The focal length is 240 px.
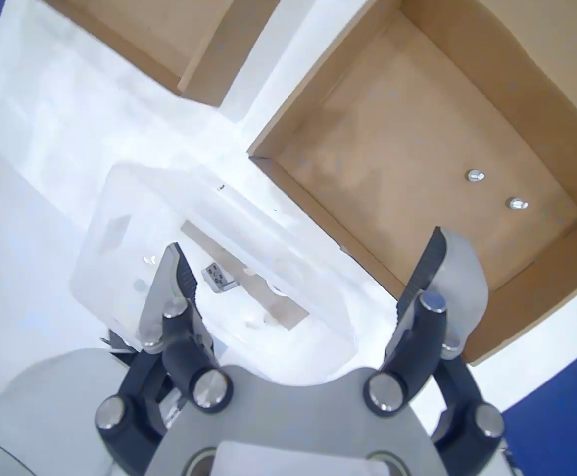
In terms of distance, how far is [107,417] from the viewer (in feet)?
0.21

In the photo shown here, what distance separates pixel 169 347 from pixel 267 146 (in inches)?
7.98

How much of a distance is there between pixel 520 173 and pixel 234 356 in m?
0.45

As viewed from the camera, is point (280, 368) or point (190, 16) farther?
point (280, 368)

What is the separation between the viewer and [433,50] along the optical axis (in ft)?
0.72

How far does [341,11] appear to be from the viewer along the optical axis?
0.740 ft

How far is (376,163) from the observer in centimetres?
25.9

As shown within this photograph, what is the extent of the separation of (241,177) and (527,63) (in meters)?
0.29

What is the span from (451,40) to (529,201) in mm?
188

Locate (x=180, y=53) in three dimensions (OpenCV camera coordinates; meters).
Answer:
(-0.127, -0.220, 0.266)

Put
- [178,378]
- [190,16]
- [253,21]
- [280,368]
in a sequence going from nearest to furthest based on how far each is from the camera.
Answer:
[178,378], [253,21], [190,16], [280,368]

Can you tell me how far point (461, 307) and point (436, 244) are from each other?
0.085 feet

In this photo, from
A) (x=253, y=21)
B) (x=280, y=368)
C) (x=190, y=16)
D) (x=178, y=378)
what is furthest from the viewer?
(x=280, y=368)

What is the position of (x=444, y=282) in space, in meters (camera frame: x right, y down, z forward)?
(0.057, 0.016, 0.083)

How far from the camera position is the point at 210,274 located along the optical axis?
0.33m

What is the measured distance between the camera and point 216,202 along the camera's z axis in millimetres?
291

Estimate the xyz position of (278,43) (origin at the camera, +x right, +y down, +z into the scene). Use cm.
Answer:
(-0.9, -21.5, 24.6)

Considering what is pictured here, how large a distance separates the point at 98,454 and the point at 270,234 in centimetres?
37.1

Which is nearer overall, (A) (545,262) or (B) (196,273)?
(A) (545,262)

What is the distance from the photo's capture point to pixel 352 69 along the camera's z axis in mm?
236

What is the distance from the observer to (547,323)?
0.28 meters

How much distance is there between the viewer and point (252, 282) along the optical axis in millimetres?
339

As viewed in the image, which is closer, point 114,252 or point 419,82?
point 419,82
